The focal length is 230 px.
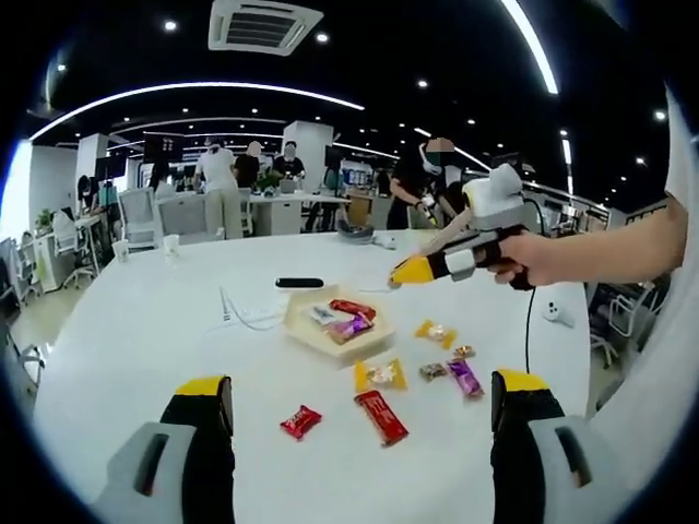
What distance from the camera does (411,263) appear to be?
10.53 inches

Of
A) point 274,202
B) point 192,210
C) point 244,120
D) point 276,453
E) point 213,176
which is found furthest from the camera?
point 244,120

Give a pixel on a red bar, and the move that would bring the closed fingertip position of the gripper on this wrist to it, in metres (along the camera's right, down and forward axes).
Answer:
(353, 310), offset (-0.006, 0.035, 0.345)

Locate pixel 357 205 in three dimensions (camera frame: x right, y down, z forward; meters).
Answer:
(0.008, -1.296, 4.648)

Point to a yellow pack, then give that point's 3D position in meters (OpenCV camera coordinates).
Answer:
(377,374), at (0.028, 0.151, 0.303)

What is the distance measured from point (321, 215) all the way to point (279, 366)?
3959 millimetres

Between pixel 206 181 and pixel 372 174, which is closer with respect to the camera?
pixel 206 181

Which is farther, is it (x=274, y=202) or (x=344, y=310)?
(x=274, y=202)

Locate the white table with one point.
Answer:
(142, 338)

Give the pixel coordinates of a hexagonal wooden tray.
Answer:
(296, 323)

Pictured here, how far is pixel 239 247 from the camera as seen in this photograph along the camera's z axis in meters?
0.807

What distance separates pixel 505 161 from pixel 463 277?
198.1cm

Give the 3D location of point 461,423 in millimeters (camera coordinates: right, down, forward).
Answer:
(140, 207, 236)

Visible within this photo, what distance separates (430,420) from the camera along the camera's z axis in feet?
0.802

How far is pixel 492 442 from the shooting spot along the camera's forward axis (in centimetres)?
19.7

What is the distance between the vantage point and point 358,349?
1.138ft

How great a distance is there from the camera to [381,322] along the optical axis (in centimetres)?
43.9

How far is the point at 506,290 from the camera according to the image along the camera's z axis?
692 mm

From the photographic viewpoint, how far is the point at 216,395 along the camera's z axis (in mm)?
76

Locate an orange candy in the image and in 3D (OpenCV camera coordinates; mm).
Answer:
[435, 332], at (151, 124, 420)

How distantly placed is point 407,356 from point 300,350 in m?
0.180

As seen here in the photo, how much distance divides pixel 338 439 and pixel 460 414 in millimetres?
170

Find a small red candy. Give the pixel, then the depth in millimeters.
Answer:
(298, 421), 220 millimeters
